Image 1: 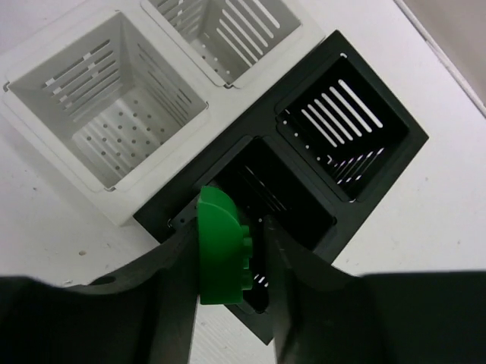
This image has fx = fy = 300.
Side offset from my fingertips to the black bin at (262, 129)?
1.7 cm to the right or so.

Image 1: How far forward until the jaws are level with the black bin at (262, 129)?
About 6.5 cm, forward only.

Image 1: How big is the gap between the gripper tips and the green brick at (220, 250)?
The fingertips are 2.4 cm from the green brick at (220, 250).

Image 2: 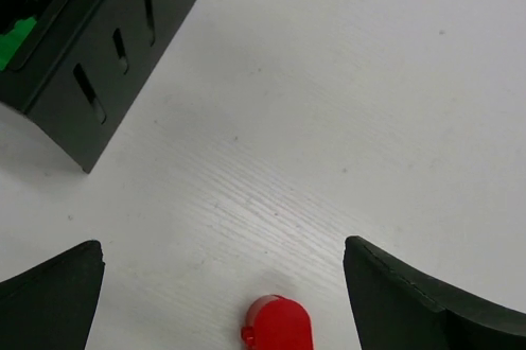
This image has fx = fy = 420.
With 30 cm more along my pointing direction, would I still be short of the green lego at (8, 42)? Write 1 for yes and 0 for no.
0

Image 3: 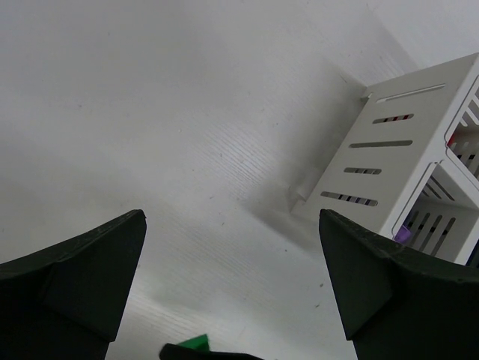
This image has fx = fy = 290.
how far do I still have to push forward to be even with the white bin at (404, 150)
Roughly 9.8 cm.

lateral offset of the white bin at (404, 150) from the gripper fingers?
It's 14.6 cm to the right.

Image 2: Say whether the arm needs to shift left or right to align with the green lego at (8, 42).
Hmm, left.

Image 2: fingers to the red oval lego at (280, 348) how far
Around 14.4 cm to the red oval lego at (280, 348).

